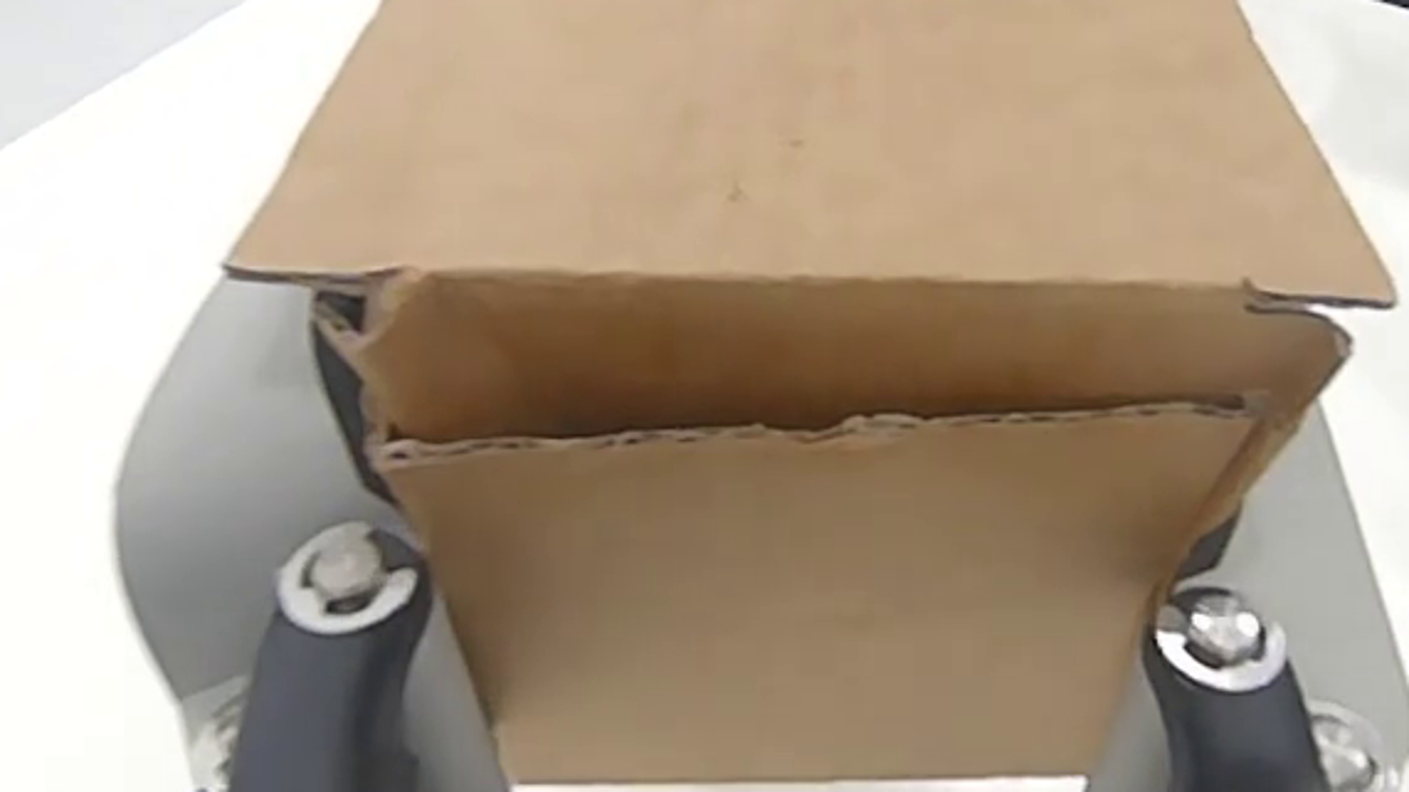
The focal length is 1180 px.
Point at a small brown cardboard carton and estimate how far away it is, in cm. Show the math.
Pixel: (818, 262)
Endpoints: (317, 307), (1326, 307)
Span in pixels = 1326 - 317 = 1009 px
Real span: about 7.5 cm
Distance from the camera = focal length * real span / span in pixels = 1180 * 7.5 / 1009 = 8.8 cm
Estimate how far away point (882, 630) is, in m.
0.112
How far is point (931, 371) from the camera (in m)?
0.090
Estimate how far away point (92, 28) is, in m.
1.627
